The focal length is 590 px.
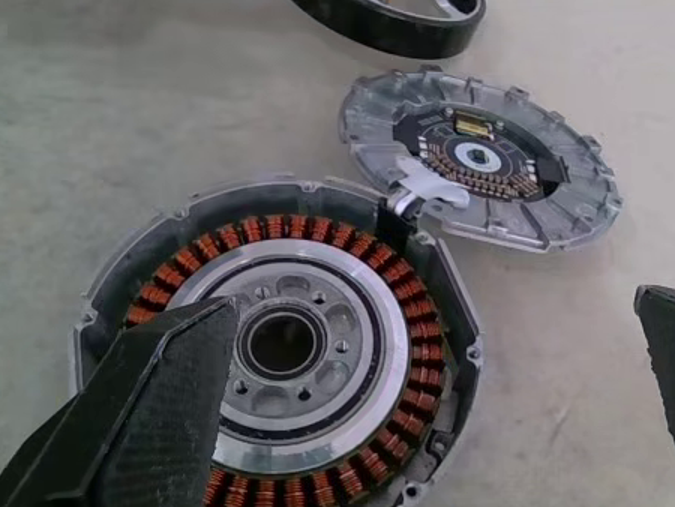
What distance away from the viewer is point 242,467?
0.304ft

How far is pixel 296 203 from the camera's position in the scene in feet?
0.429

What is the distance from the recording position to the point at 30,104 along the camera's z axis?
0.158m

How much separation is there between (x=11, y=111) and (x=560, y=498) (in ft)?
0.509

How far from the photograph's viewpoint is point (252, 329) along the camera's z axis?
0.111 m

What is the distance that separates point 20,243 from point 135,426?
0.281 feet

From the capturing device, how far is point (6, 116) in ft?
0.508

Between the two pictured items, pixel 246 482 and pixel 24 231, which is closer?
pixel 246 482

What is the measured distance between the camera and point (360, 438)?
9.9cm

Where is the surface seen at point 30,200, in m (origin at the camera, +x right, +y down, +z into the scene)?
(-0.069, -0.012, 0.139)

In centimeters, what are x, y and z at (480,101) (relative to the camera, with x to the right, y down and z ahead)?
(4.2, -4.5, 17.2)

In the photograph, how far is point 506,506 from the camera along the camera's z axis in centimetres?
10.6

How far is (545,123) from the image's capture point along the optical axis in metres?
0.170

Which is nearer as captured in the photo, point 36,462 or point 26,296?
point 36,462

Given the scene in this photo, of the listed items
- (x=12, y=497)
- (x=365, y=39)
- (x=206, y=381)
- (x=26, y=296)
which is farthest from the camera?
(x=365, y=39)

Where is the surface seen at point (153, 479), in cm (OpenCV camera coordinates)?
(-2.0, 2.5, 6.7)

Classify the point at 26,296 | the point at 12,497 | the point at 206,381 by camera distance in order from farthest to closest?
the point at 26,296
the point at 206,381
the point at 12,497

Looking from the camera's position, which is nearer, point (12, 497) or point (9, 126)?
point (12, 497)

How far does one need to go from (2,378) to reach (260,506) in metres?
0.057

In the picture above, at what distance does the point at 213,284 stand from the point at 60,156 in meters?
0.063

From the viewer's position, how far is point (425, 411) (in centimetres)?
10.2

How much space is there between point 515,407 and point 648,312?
32 millimetres

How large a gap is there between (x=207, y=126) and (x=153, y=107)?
0.62 inches
